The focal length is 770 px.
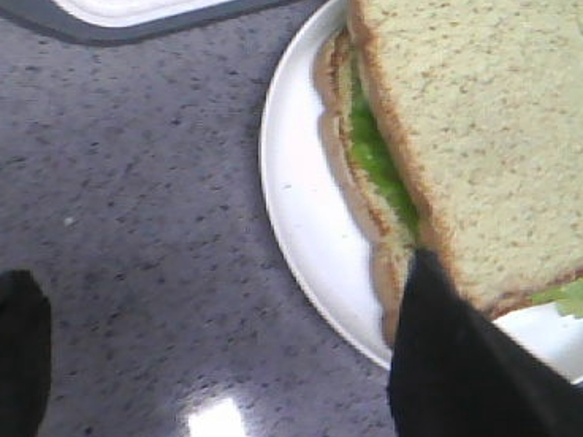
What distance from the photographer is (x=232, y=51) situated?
32.9 centimetres

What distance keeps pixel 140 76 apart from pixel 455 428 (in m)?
0.243

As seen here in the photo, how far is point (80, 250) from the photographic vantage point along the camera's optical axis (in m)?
0.296

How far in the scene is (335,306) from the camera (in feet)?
0.997

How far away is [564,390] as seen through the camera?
90mm

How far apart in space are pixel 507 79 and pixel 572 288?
8.5 cm

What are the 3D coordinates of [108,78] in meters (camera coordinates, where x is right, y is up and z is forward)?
(-0.075, 0.057, 0.311)

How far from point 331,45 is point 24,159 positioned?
5.21 inches

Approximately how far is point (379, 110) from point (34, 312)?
8.03 inches

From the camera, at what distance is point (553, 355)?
0.334 m

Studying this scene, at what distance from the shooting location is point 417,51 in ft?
0.955

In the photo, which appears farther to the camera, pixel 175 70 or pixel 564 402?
pixel 175 70

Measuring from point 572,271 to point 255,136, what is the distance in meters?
0.132

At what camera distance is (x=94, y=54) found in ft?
1.022

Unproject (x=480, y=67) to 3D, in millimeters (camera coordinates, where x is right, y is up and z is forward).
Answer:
(70, 57, 292)

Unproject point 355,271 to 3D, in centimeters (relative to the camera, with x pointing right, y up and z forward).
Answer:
(2.6, -2.1, 32.0)

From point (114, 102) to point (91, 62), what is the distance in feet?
0.063

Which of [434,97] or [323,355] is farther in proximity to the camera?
[323,355]

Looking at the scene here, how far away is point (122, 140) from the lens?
0.308 meters

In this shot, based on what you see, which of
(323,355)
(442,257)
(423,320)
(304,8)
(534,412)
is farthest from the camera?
(304,8)

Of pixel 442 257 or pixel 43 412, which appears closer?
pixel 43 412

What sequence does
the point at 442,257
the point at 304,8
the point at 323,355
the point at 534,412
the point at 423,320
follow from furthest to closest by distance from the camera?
the point at 304,8, the point at 323,355, the point at 442,257, the point at 423,320, the point at 534,412

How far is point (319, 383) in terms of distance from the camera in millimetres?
314
